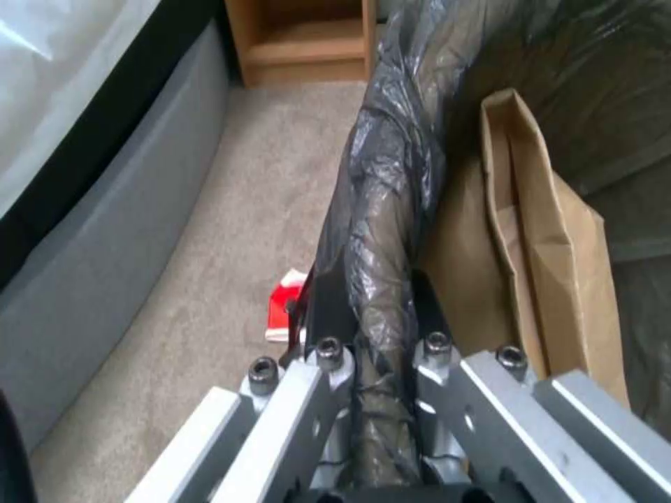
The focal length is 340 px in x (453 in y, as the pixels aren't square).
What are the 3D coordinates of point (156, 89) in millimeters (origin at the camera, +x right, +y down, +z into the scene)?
(-350, -247, 670)

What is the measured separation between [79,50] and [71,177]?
0.137m

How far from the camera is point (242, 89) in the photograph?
107.5cm

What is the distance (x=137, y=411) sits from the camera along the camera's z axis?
1.885ft

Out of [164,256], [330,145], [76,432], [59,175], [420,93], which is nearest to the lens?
[420,93]

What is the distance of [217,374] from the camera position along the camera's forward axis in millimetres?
592

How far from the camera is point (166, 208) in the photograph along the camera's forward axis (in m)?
0.683

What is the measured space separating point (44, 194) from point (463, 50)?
1.851ft

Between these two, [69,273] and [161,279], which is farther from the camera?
[161,279]

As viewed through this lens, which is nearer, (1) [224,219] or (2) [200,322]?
(2) [200,322]

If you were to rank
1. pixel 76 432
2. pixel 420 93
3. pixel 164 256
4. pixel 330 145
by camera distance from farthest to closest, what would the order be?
pixel 330 145 → pixel 164 256 → pixel 76 432 → pixel 420 93

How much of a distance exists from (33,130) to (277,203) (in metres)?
0.432

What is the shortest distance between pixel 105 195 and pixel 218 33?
0.526 meters

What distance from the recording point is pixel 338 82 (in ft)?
3.381

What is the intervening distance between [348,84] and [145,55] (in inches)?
22.20

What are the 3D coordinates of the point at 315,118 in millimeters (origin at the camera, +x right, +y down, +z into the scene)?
(-49, -284, 944)

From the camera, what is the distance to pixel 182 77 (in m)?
0.735

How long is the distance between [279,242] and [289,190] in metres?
0.124

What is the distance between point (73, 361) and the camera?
0.559 metres

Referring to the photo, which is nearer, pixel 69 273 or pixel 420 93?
pixel 420 93

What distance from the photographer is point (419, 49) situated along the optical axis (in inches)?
5.53

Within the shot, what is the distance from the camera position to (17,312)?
1.466 feet

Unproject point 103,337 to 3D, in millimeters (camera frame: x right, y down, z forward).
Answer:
(-408, 110, 601)
